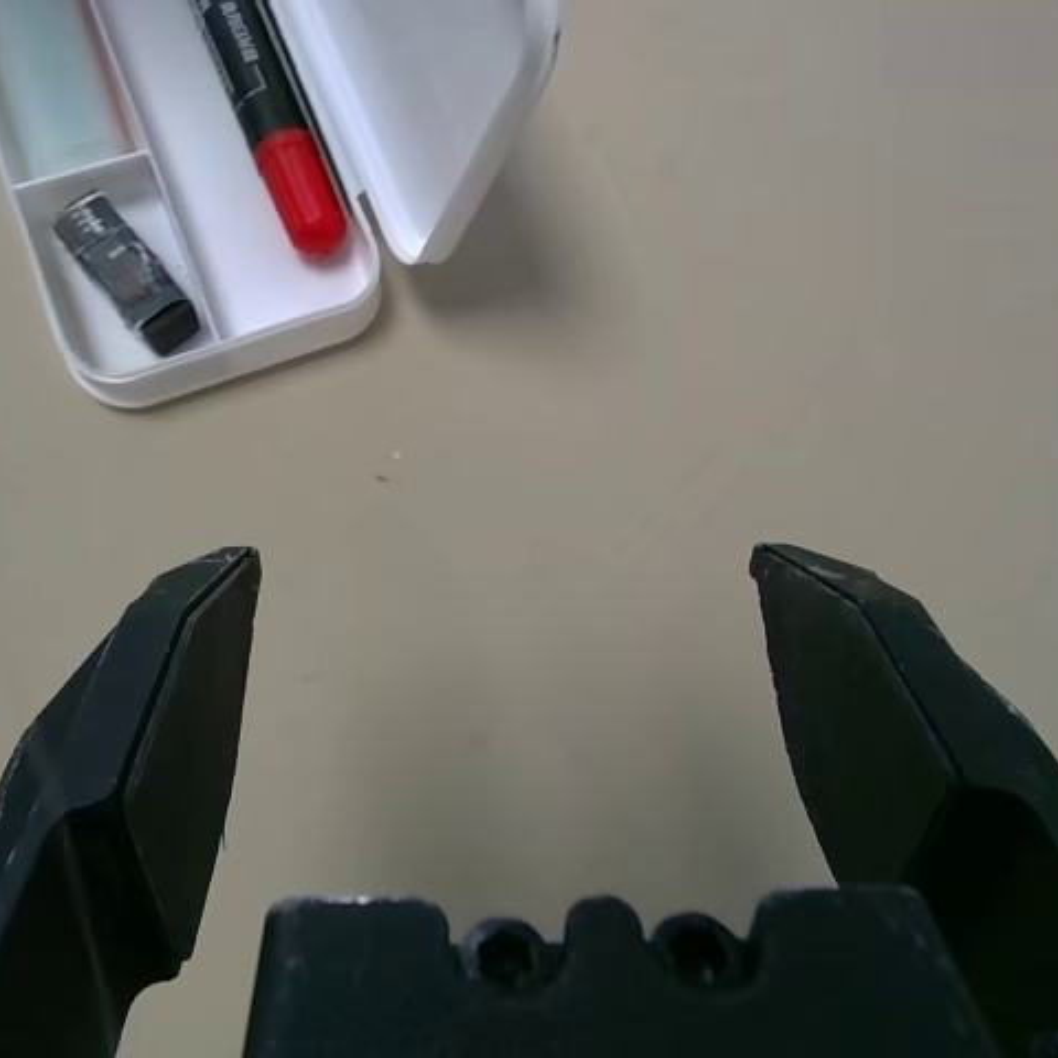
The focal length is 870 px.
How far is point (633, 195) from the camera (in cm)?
26.0
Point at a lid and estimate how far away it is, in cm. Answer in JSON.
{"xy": [430, 87], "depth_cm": 20.8}
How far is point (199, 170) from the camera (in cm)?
24.3
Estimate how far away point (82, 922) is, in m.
0.08
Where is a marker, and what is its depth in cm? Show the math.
Location: (258, 82)
Edge pixels: (246, 133), (303, 110)
Span in pixels = sqrt((303 - 246)**2 + (133 - 110)**2) = 61 px
Actual span ~ 1.7 cm
Distance = focal length * actual span / span in pixels = 870 * 1.7 / 61 = 24.2 cm
